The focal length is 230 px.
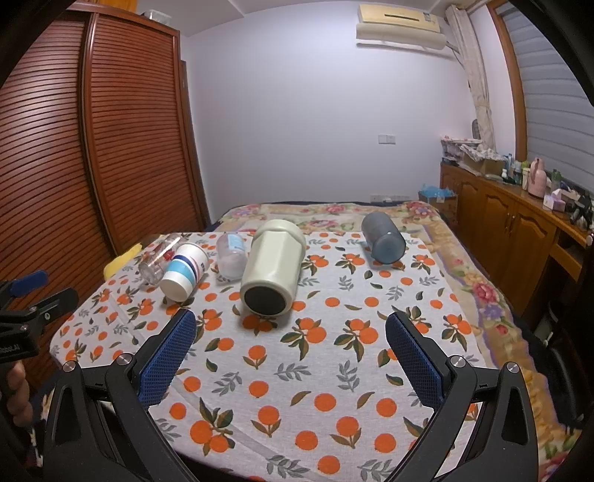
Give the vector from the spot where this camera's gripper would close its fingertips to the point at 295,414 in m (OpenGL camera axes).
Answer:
(0.004, -0.125, -0.046)

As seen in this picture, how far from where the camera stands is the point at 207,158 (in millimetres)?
2237

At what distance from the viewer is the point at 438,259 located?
82.3 centimetres

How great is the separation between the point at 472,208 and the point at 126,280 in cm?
206.2

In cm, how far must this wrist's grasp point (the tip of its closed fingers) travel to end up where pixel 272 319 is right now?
18.2

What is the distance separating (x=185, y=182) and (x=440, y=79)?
2492 millimetres

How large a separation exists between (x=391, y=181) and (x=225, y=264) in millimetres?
2157

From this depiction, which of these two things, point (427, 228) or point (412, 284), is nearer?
point (412, 284)

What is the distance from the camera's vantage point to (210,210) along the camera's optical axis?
253.5cm

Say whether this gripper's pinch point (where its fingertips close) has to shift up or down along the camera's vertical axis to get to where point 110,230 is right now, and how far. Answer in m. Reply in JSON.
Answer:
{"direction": "up", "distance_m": 0.104}

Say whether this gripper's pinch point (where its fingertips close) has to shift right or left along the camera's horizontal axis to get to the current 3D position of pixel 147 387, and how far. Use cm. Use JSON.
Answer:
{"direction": "left", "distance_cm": 5.2}

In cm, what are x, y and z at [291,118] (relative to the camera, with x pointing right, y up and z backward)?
(1.1, 122.0, -193.8)

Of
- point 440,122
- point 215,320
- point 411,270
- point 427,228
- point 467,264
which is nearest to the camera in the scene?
point 215,320

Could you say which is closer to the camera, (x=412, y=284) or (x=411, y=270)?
(x=412, y=284)

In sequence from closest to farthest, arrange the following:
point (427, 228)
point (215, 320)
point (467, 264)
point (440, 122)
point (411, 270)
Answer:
point (215, 320) < point (411, 270) < point (467, 264) < point (427, 228) < point (440, 122)

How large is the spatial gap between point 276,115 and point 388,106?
1.087m

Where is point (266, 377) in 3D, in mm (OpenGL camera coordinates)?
(-27, -142, -217)

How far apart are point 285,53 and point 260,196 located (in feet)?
5.082

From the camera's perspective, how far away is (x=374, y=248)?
376 millimetres

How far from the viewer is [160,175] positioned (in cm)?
105.3

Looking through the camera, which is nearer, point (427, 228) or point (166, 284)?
point (166, 284)

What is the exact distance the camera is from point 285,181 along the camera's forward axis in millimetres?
2255

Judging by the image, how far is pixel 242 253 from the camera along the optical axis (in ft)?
1.224

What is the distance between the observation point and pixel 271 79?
5.783 feet

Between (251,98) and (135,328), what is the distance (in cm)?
225.1

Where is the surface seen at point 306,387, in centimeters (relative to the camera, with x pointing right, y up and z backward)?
(1.6, -14.6, -20.3)

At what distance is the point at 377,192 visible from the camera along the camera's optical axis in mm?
2165
